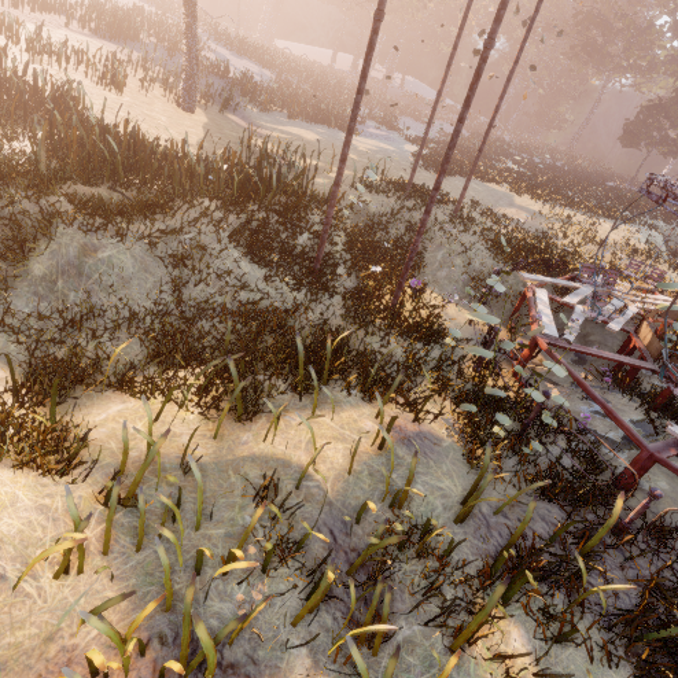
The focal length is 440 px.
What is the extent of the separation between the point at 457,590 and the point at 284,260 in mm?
7514

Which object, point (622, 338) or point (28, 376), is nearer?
point (28, 376)

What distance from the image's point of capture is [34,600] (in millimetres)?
3837

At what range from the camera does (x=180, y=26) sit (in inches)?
1303

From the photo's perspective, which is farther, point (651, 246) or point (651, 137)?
point (651, 137)

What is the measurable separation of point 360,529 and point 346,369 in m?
3.19

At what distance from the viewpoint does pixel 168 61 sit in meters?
25.0

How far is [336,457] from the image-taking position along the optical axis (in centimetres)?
649

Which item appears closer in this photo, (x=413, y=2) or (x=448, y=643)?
(x=448, y=643)

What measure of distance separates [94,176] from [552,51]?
80863mm

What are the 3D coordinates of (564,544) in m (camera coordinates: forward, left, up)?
(6.26, -3.09, -2.81)

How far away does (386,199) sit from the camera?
16371 millimetres

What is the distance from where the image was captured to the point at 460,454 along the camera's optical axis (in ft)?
24.7

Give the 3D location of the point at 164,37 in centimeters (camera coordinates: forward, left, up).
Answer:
(2920, 1203, 2069)

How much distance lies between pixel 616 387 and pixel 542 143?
76.6 m

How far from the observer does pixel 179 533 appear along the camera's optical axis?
15.9ft

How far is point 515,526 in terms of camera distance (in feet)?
20.7

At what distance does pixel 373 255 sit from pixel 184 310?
6.63 metres

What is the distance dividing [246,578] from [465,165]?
1094 inches

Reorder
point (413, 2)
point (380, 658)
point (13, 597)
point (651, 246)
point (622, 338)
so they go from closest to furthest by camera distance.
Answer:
point (13, 597)
point (380, 658)
point (622, 338)
point (651, 246)
point (413, 2)

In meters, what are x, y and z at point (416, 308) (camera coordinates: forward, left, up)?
(11.00, -1.90, 0.78)

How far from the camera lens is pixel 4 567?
3.85m

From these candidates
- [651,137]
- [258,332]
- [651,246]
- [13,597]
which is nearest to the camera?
[13,597]
